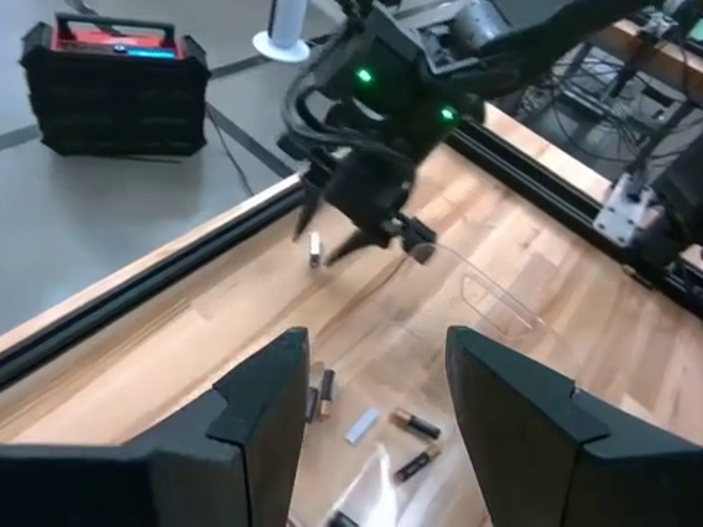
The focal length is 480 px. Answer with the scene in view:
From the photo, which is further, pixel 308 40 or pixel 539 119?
pixel 308 40

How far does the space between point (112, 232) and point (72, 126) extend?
0.411 meters

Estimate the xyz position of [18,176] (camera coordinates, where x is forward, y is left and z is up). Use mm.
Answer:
(1596, 1147, 300)

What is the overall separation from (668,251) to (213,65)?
2245 mm

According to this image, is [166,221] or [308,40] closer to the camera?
[166,221]

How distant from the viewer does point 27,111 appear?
179.9 cm

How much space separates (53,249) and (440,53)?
147.0 centimetres

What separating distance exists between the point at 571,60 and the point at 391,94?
8.884 feet

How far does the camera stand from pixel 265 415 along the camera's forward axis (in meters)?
0.065

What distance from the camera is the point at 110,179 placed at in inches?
66.56

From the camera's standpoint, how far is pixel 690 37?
1458mm

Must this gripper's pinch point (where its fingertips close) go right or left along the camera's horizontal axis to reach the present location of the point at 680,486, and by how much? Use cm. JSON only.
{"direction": "right", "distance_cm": 2.3}

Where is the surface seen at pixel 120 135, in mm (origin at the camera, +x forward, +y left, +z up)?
(1682, 828, 460)

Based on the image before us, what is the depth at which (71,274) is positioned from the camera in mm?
1411

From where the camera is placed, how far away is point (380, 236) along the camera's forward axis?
0.462m

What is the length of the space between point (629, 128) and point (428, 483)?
9.267 ft

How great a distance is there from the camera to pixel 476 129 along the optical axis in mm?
756

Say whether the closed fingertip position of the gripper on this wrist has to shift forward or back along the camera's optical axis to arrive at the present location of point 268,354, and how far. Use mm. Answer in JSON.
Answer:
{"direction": "back", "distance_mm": 23}

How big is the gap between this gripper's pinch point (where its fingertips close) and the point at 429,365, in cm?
38.2

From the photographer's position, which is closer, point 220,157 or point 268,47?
point 220,157

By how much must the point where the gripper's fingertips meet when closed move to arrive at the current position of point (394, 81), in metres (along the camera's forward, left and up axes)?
(0.269, -0.027, 0.165)

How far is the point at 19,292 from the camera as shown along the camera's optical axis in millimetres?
1337

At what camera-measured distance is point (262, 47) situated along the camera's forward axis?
253.7 centimetres

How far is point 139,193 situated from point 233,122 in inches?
23.43

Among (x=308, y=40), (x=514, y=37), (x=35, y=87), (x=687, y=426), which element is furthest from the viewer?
(x=308, y=40)

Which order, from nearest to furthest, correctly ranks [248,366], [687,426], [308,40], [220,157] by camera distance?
[248,366], [687,426], [220,157], [308,40]

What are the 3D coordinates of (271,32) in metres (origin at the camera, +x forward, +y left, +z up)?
(2.537, 0.429, 1.238)
